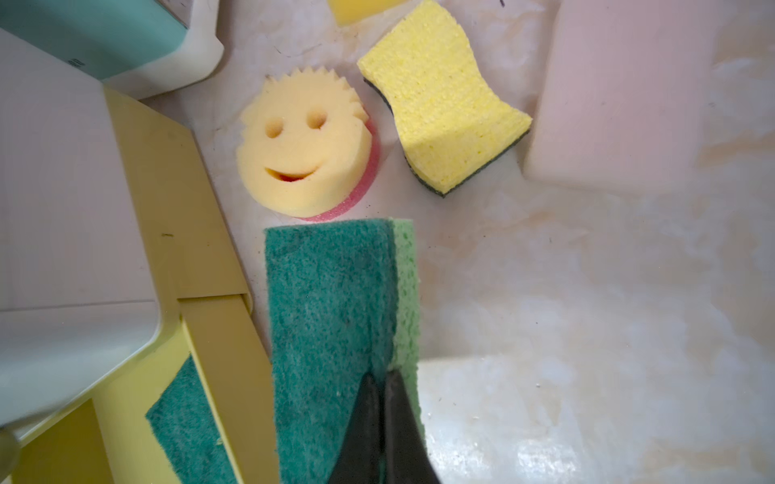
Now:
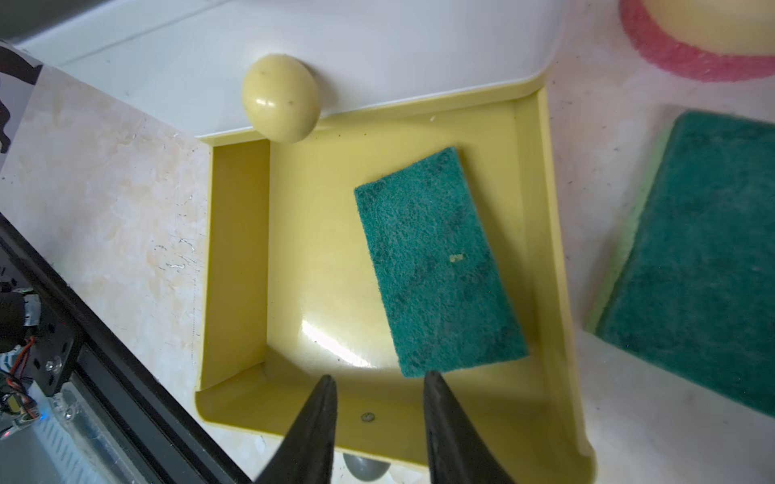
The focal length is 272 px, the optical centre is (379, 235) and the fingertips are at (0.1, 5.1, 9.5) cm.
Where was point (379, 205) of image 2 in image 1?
[165, 419]
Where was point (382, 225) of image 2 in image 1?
[172, 436]
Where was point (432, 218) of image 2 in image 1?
[198, 412]
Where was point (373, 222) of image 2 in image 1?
[165, 437]
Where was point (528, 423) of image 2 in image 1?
out of view
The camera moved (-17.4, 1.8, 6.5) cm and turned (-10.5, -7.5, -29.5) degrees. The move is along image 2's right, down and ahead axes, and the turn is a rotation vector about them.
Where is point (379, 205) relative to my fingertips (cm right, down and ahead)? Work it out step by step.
In image 1: (165, 419)
Lens distortion: small
Corrected for the turn = (165, 419) rotated by (10.5, 7.5, 29.5) degrees = (187, 245)
Parallax in x = 187 - 379 = -192 px
Pixels from centre = 187 - 379 = -192 px
Depth = (focal length * move right - pixels from centre * move ahead) / parallax = (272 * (-17.4) - (-192) * 6.5) / (-192) = (-4732.8 - (-1248)) / (-192) = -3484.8 / (-192) = 18.2 cm
Right of the camera = (x - centre x) * depth / focal length = (379 - 379) * 18.2 / 272 = 0.0 cm
Down from the camera = (y - centre y) * depth / focal length = (205 - 235) * 18.2 / 272 = -2.0 cm
Offset = (right, down, depth) - fingertips = (0.0, -2.0, 18.2) - (0.1, 5.1, 9.5) = (-0.1, -7.1, 8.7) cm
If I closed now, would that point be between the fingertips? no
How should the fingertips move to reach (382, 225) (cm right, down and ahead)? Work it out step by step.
In image 1: (172, 436)
Lens distortion: small
Corrected for the turn = (172, 436) rotated by (10.5, 7.5, 29.5) degrees = (187, 260)
Parallax in x = 187 - 382 = -195 px
Pixels from centre = 187 - 379 = -192 px
Depth = (focal length * move right - pixels from centre * move ahead) / parallax = (272 * (-17.4) - (-192) * 6.5) / (-195) = (-4732.8 - (-1248)) / (-195) = -3484.8 / (-195) = 17.9 cm
Right of the camera = (x - centre x) * depth / focal length = (382 - 379) * 17.9 / 272 = 0.2 cm
Down from the camera = (y - centre y) * depth / focal length = (225 - 235) * 17.9 / 272 = -0.7 cm
Offset = (right, down, depth) - fingertips = (0.2, -0.7, 17.9) - (0.1, 5.1, 9.5) = (0.1, -5.8, 8.4) cm
If I closed now, would that point be between the fingertips? no
